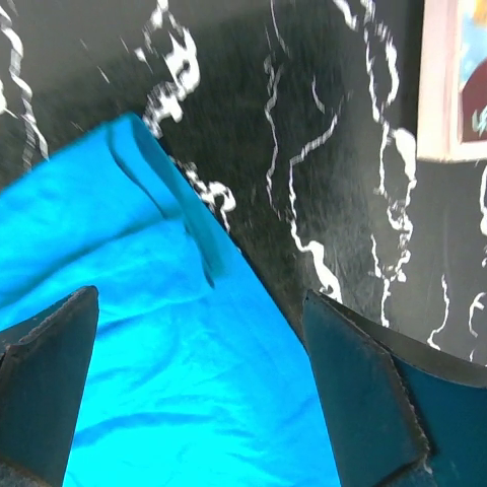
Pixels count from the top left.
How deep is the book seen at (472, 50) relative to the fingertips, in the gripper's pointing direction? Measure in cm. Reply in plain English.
9.3 centimeters or so.

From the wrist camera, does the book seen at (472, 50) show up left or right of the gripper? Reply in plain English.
Looks like right.

